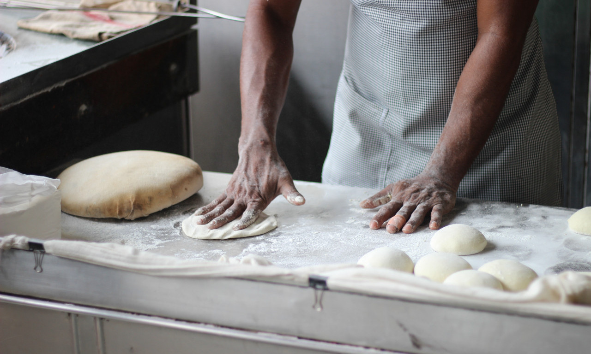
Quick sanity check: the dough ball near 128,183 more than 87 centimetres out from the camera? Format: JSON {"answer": true}
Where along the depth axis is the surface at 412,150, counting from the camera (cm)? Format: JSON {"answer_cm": 172.5}
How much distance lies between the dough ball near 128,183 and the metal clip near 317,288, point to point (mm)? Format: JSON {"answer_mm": 673}
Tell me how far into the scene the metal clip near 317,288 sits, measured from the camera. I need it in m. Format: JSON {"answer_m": 1.005}
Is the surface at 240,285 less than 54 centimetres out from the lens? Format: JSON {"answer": false}
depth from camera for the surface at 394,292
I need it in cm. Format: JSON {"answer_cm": 98.4}
